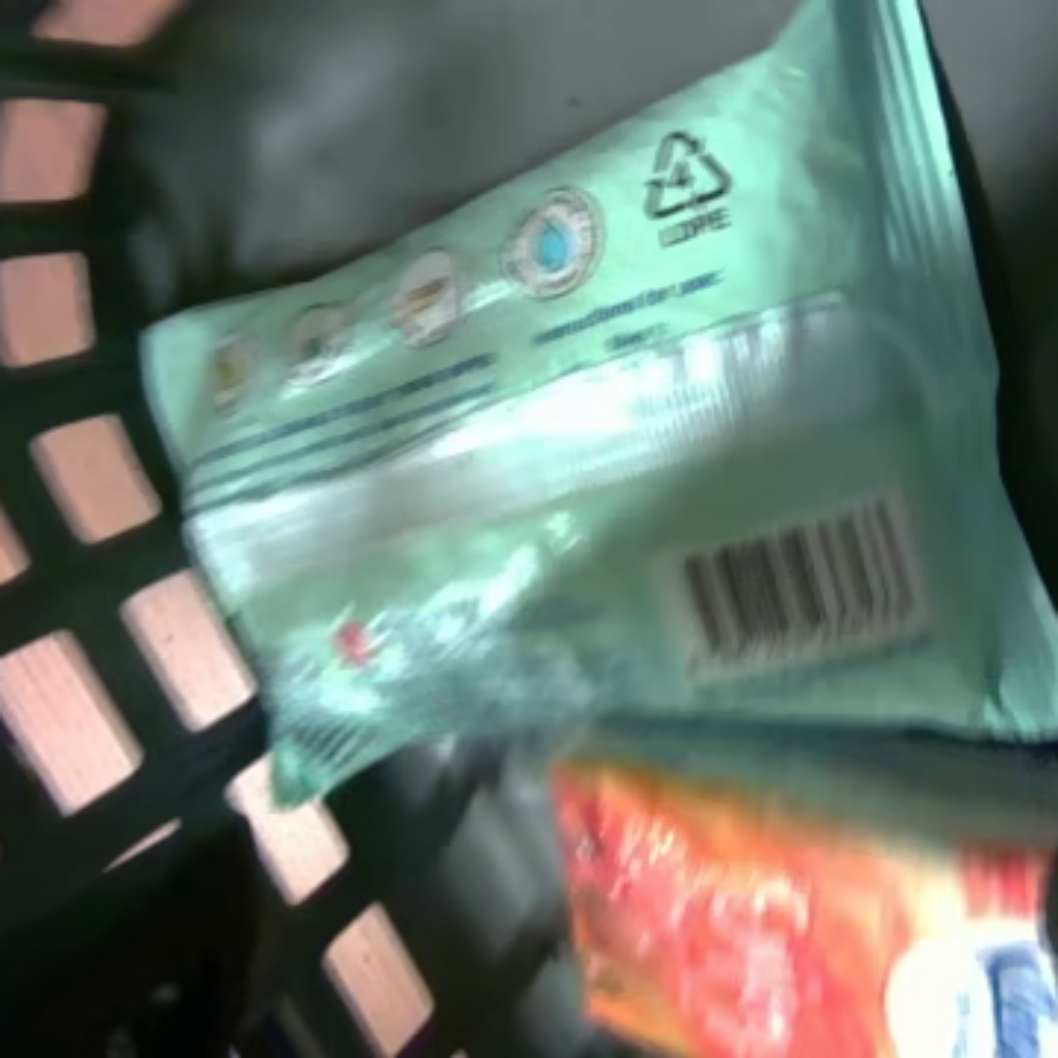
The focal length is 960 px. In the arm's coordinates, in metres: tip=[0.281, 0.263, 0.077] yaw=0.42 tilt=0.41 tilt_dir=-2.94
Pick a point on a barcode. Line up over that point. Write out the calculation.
Barcode: at (797, 592)
Where the gripper would land: (730, 721)
Error right in the image ~ 0.006 m
Error up in the image ~ 0.017 m
Image right, in the arm's axes = (cos(yaw), sin(yaw)) = (cos(0.42), sin(0.42)) = (0.913, 0.408)
Image up, in the arm's axes = (-sin(yaw), cos(yaw)) = (-0.408, 0.913)
Move = error right * image right + error up * image up = 0.006 * (0.913, 0.408) + 0.017 * (-0.408, 0.913) = (-0.001, 0.018) m
Goal = tip + move = (0.281, 0.263) + (-0.001, 0.018) = (0.280, 0.281) m
Distance to move = sqrt((-0.001)**2 + 0.018**2) = 0.018 m
Already lined up (within 0.02 m)? 0.018 < 0.02, so yes
